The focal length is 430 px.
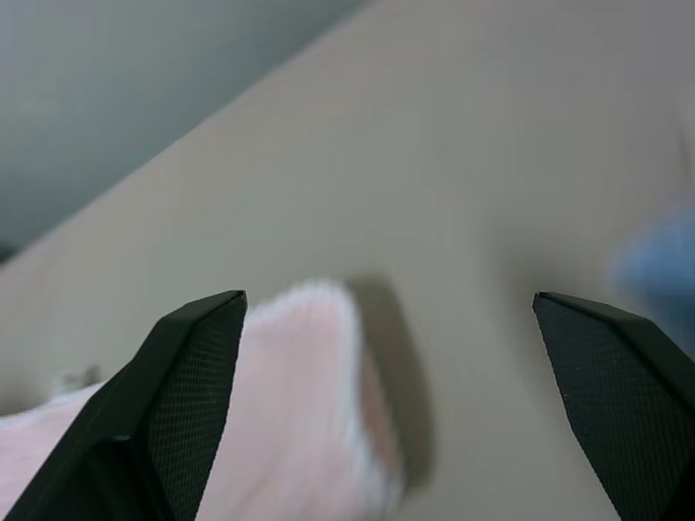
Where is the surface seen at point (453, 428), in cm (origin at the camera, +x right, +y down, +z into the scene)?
(4.3, 6.5, 16.4)

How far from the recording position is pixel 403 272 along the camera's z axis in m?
0.20

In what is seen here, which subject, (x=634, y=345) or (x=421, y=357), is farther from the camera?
(x=421, y=357)

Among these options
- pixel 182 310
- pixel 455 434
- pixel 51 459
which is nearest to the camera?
pixel 51 459

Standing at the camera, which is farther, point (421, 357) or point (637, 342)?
point (421, 357)

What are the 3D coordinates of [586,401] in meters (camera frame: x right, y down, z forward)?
(0.047, 0.027, 0.081)

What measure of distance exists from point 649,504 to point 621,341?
1.00 inches

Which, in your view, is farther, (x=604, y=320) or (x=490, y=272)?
(x=490, y=272)

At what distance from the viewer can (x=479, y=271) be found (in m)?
0.19

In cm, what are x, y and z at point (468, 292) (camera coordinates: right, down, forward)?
(5.4, 1.4, 18.4)

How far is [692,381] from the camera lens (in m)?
0.06

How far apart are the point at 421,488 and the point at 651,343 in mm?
116

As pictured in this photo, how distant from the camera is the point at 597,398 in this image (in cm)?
7.8

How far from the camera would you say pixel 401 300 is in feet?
0.65

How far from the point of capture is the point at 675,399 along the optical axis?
0.06 metres

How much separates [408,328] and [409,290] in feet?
0.06

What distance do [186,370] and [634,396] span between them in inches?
2.82

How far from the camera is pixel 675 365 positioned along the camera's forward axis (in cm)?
6.5

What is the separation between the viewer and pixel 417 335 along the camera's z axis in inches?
7.38

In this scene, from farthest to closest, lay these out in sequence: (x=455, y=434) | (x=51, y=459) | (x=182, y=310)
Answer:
(x=455, y=434) → (x=182, y=310) → (x=51, y=459)

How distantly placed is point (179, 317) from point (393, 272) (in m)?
0.14

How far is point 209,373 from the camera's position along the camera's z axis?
7.7 cm
